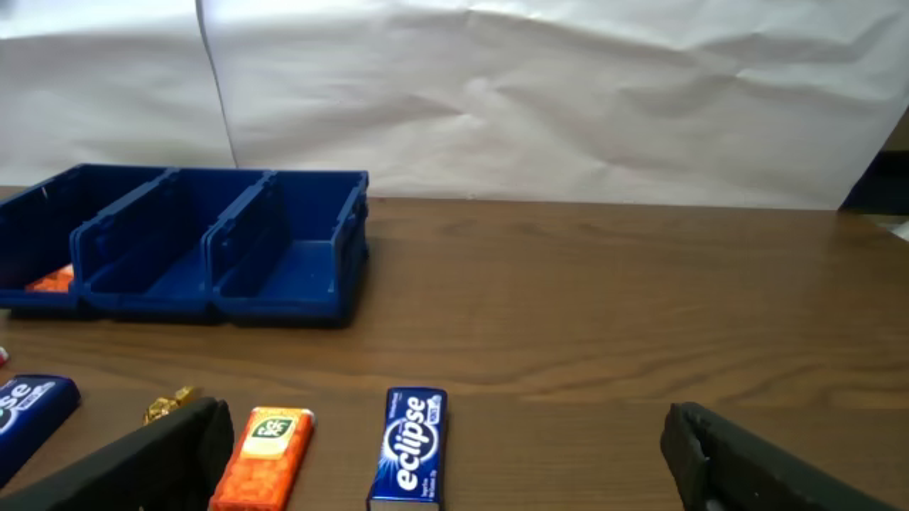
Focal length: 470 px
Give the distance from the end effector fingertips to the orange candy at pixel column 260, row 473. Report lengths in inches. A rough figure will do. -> Roughly 8 in
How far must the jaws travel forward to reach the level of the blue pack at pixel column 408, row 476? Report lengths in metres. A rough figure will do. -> Roughly 0.08 m
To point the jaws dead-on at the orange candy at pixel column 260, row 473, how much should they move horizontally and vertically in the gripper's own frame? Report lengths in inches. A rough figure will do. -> 4 in left, then 6 in down
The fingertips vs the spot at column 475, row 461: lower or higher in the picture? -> Higher
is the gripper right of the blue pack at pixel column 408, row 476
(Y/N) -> Y
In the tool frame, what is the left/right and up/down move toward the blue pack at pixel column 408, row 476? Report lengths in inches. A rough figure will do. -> 1 in left, then 5 in down
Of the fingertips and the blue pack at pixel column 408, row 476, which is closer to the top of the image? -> The fingertips
